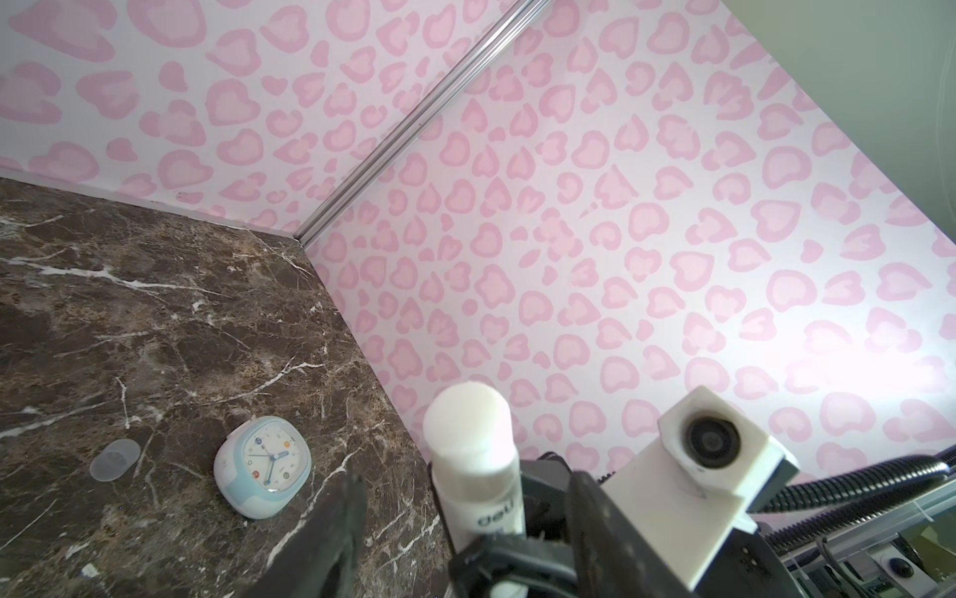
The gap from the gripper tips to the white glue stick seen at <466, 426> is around 0.021 meters.
